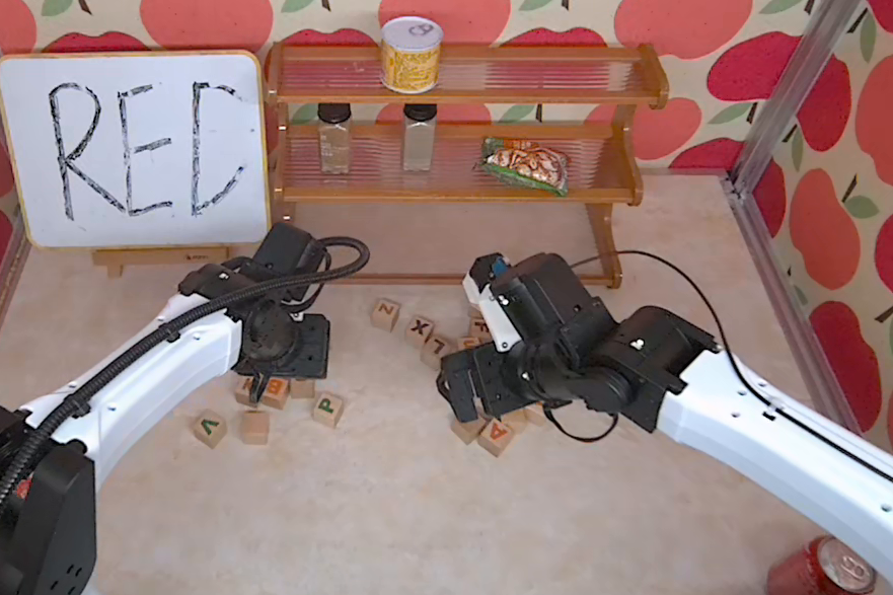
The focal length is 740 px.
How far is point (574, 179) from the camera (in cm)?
122.2
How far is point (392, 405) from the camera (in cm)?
96.7
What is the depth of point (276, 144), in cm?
102.2
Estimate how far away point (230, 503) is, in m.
0.883
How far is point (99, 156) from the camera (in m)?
1.011
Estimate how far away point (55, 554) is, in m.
0.444
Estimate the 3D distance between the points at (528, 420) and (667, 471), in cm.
17.6
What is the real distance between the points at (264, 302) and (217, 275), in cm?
5.2
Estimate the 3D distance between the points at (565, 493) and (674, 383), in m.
0.435
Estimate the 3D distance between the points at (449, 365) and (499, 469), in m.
0.275
